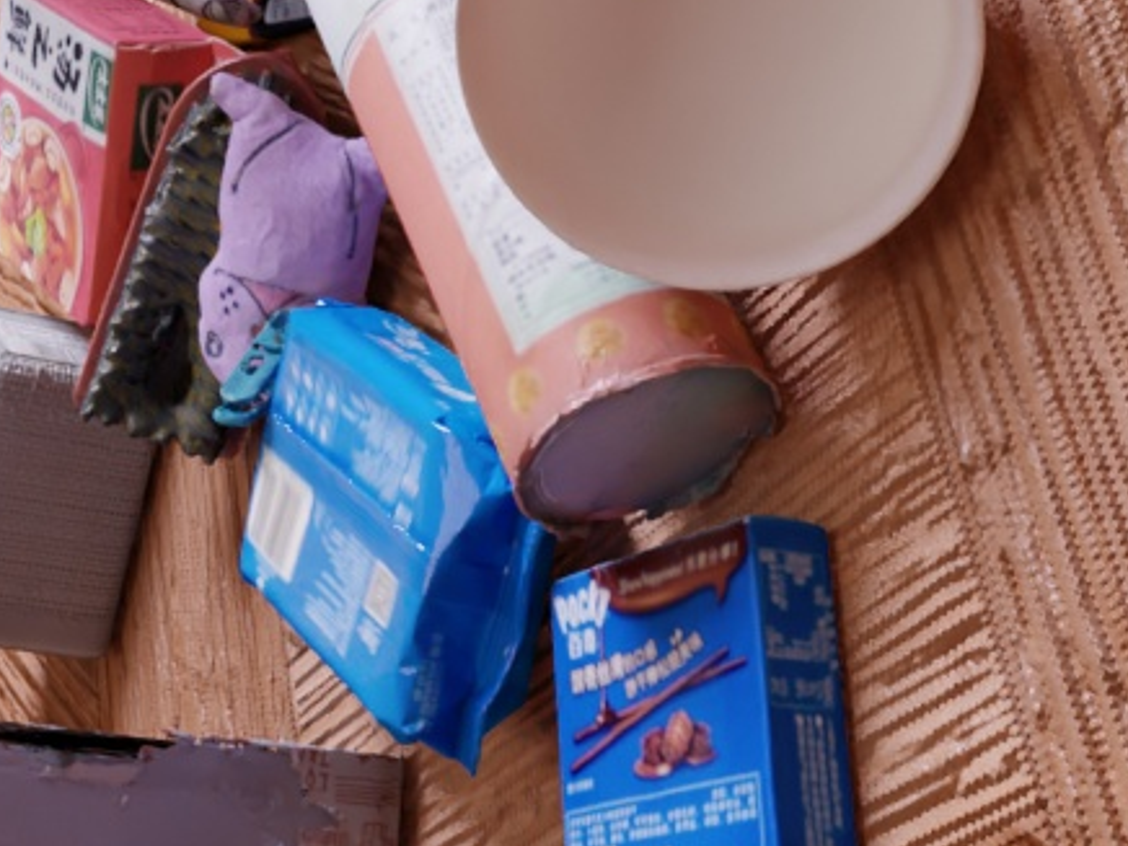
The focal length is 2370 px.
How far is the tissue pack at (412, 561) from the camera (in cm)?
68.5
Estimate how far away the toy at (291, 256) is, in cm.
77.3
